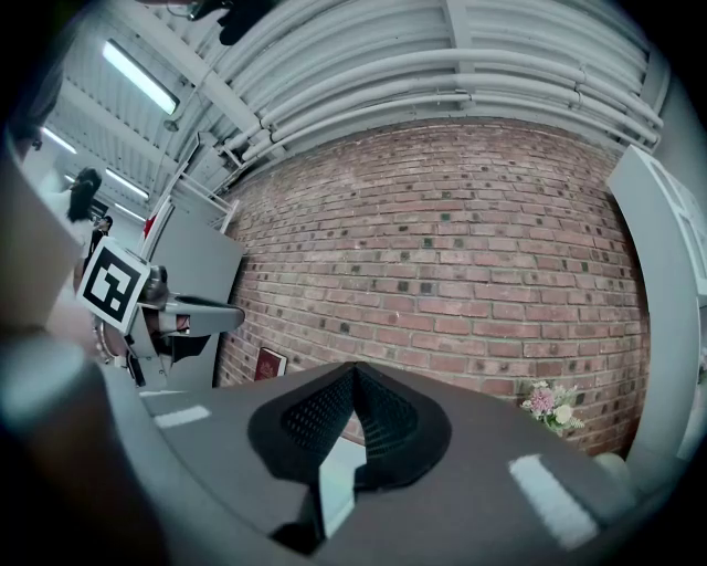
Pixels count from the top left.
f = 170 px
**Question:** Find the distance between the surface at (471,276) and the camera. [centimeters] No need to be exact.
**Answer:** ~48 centimeters

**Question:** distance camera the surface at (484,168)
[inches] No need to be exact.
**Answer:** ~22 inches

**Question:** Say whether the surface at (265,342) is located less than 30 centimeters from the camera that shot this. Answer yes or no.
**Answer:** no

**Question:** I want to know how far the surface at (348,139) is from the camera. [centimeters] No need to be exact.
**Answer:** ~104 centimeters

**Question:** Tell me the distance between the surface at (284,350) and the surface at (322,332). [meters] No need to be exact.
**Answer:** ~0.22 meters

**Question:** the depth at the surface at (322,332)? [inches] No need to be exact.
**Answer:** ~25 inches

